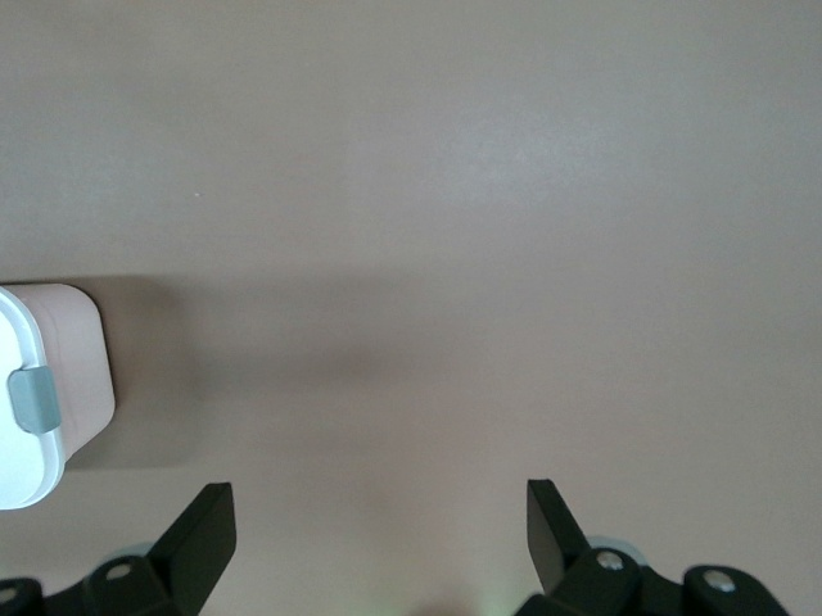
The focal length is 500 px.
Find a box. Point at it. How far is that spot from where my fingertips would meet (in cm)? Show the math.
Where the fingertips would meet: pixel (381, 490), depth ~ 16.4 cm
Box: pixel (52, 398), depth ~ 49.0 cm
Forward = object depth - fingertip depth = 49.0 - 16.4 = 32.6 cm
Right of the fingertips ~ -34.9 cm
Down from the fingertips ~ 2.8 cm
Total distance = sqrt(forward**2 + right**2 + down**2) = sqrt(32.6**2 + (-34.9)**2 + 2.8**2) = 47.8 cm
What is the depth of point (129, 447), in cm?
64.9
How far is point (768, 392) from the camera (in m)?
0.595
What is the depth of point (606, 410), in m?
0.609
